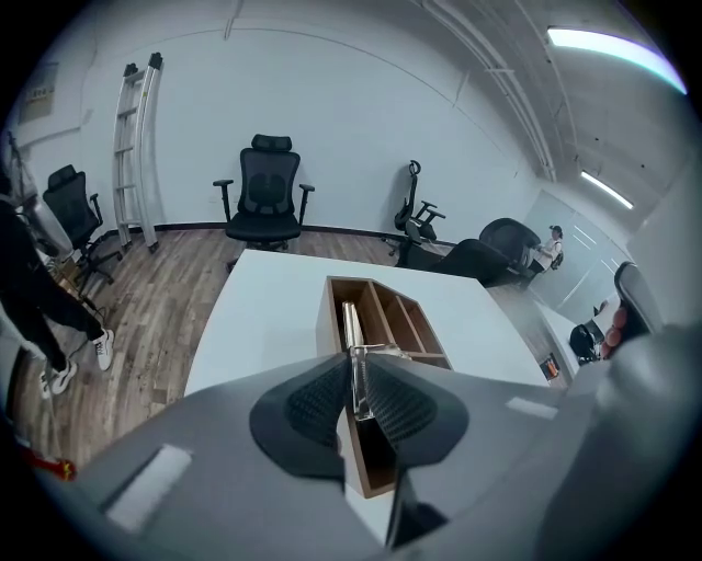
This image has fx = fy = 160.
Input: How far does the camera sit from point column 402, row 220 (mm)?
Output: About 5895 mm.
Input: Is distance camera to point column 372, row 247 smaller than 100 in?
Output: no
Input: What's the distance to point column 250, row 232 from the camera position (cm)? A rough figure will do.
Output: It's roughly 298 cm from the lens.
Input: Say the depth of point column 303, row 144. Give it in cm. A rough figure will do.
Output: Roughly 412 cm.
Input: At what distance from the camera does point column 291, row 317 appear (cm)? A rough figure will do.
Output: Somewhere near 93 cm.
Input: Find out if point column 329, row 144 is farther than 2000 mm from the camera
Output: yes
